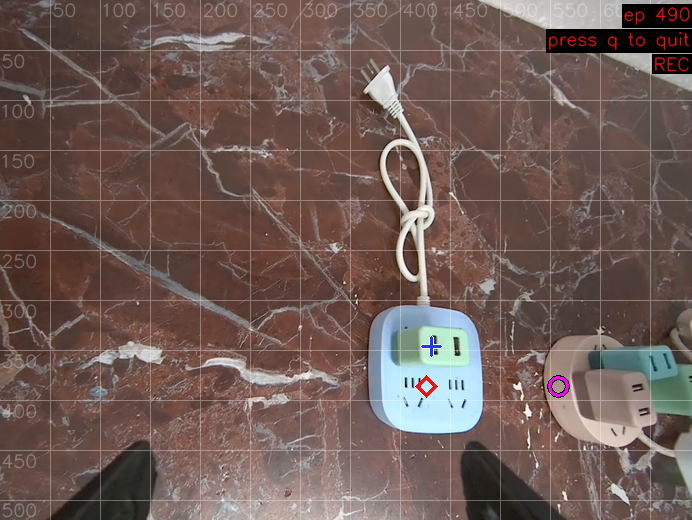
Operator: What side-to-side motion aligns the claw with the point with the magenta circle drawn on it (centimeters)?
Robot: 25.0 cm right
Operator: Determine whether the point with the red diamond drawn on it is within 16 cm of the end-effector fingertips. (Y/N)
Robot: N
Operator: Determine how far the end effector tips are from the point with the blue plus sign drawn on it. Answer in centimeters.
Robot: 15.9 cm
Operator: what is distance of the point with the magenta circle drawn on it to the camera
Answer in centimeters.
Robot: 31.7 cm
